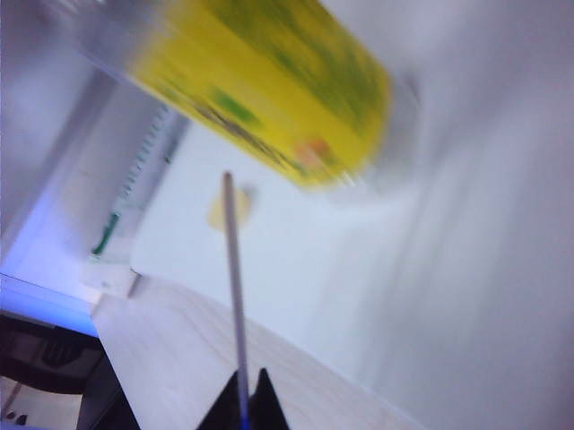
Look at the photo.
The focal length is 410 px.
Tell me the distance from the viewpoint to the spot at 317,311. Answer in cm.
Approx. 18.7 cm
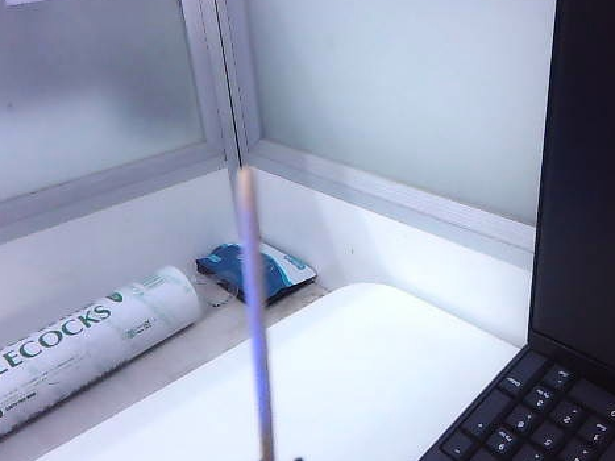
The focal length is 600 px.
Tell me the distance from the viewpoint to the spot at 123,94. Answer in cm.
Approx. 65.7 cm
